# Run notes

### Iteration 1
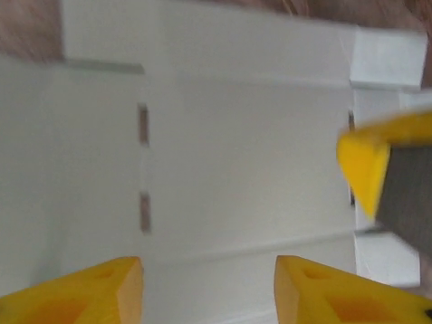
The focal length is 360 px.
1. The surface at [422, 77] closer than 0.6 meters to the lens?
Yes.
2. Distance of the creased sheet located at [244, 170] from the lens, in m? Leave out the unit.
0.211

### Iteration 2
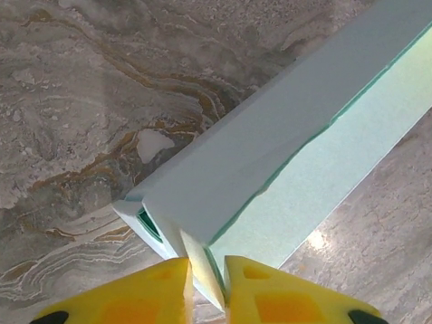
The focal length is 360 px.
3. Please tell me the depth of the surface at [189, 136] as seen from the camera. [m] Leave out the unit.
0.212
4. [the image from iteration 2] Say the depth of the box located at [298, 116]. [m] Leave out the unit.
0.105
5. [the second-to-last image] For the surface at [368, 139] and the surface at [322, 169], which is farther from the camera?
surface at [322, 169]
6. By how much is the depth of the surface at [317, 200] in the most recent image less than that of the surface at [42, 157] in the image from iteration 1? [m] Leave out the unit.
0.035
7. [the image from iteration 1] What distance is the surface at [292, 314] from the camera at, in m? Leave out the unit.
0.078
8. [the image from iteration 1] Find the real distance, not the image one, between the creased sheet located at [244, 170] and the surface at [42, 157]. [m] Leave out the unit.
0.109
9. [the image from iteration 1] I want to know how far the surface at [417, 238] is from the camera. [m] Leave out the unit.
0.144
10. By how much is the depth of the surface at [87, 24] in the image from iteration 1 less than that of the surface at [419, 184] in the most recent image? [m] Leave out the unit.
0.112
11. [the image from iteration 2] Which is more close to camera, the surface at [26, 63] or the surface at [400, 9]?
surface at [400, 9]
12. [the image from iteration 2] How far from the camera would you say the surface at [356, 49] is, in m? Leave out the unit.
0.118
